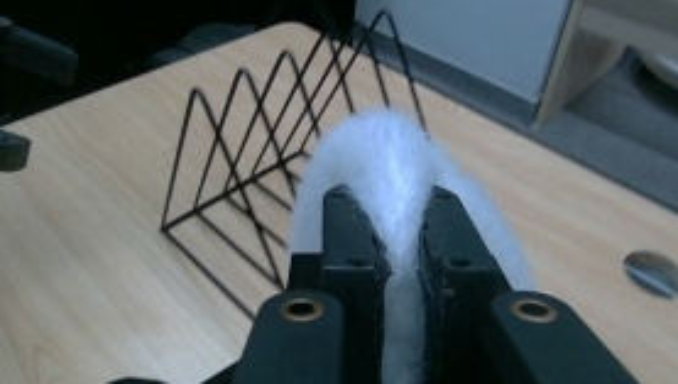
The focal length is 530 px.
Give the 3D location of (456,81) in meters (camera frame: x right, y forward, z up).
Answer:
(0.381, 1.721, 0.357)

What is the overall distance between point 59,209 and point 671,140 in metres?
1.654

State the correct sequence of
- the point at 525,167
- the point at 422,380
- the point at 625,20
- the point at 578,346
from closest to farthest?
1. the point at 578,346
2. the point at 422,380
3. the point at 525,167
4. the point at 625,20

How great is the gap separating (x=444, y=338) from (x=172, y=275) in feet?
1.203

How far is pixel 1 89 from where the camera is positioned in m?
1.465

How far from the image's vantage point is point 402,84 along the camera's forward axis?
2.080 feet

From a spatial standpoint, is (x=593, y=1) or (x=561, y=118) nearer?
(x=593, y=1)

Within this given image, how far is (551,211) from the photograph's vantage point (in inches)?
18.81

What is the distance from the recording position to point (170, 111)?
0.578 m

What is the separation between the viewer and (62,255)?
424mm

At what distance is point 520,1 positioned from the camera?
56.87 inches

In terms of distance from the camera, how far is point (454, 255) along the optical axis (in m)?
0.080

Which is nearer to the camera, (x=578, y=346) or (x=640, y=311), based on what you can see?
(x=578, y=346)

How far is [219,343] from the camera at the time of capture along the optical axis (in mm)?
370

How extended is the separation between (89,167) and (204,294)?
0.656 feet

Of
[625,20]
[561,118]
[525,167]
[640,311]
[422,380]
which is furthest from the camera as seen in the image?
[561,118]

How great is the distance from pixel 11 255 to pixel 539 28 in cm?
139.8

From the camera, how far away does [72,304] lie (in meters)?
0.390

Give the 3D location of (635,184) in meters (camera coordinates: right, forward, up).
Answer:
(0.789, 1.407, 0.020)

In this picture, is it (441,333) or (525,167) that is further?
(525,167)

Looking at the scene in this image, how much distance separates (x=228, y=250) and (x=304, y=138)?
0.532ft

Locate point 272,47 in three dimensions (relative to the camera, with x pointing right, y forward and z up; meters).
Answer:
(-0.086, 0.693, 0.188)

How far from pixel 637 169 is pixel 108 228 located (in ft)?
4.698
